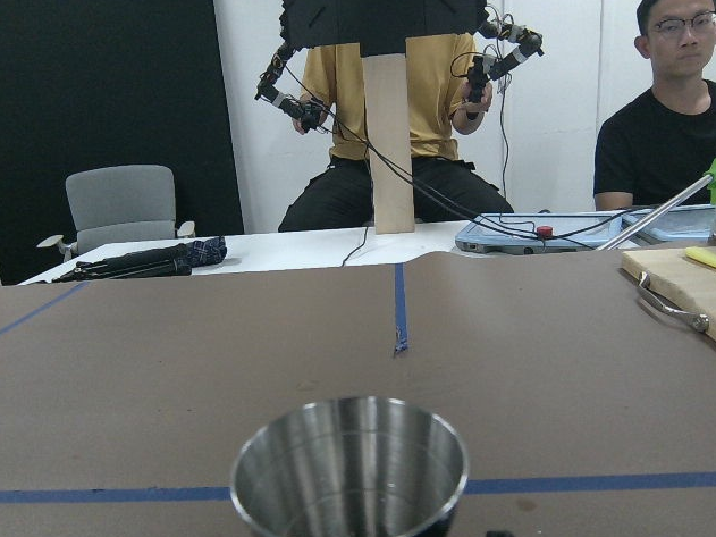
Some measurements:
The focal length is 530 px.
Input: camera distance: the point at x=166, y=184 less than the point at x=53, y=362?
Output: nope
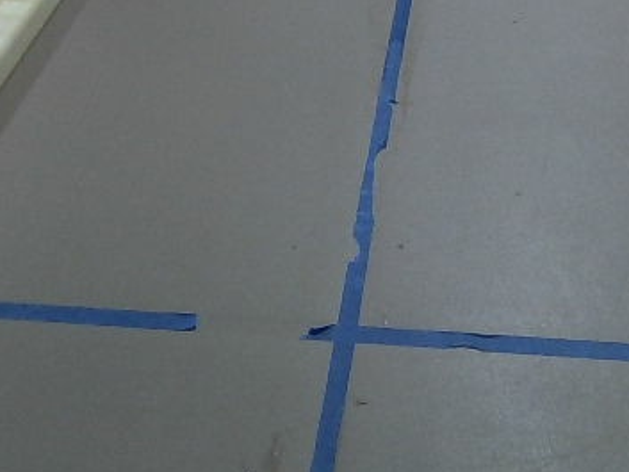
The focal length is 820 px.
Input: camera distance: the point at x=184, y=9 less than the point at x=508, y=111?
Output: nope
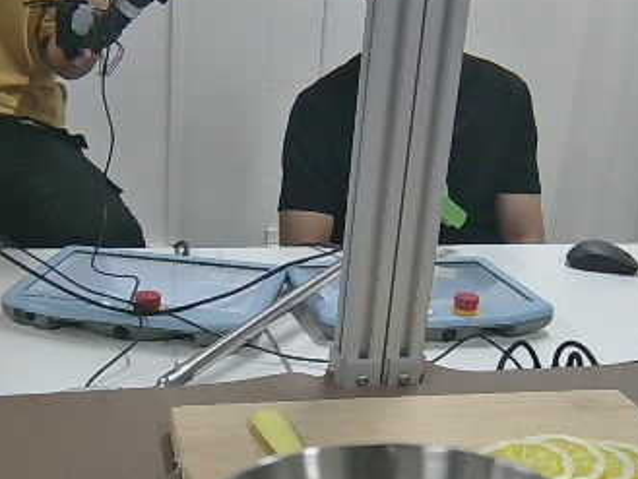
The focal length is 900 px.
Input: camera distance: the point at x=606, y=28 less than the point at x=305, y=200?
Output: nope
